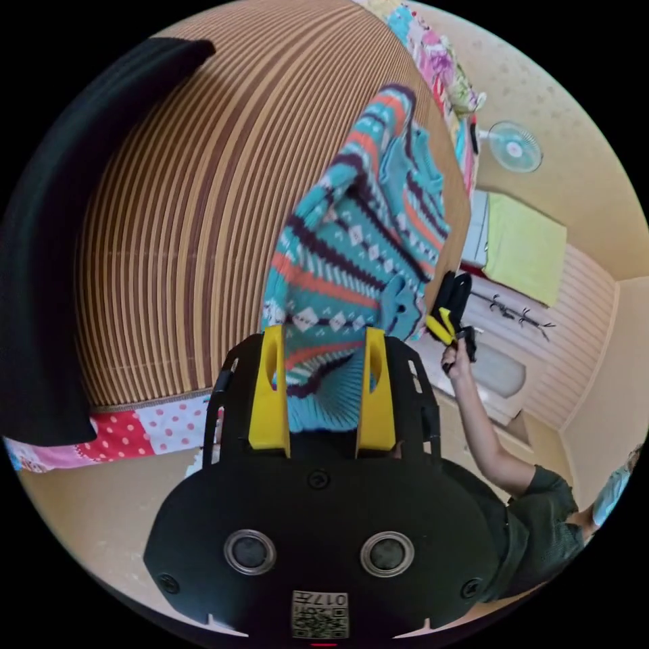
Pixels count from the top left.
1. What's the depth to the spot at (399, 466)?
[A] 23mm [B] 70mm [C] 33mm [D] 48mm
D
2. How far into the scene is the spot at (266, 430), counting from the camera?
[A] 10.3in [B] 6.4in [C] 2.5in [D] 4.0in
C
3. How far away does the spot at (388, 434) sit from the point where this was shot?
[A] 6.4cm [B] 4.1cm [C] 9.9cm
A
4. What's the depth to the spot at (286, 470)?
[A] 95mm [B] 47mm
B
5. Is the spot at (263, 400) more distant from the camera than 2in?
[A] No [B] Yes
B
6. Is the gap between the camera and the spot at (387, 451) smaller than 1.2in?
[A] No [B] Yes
A
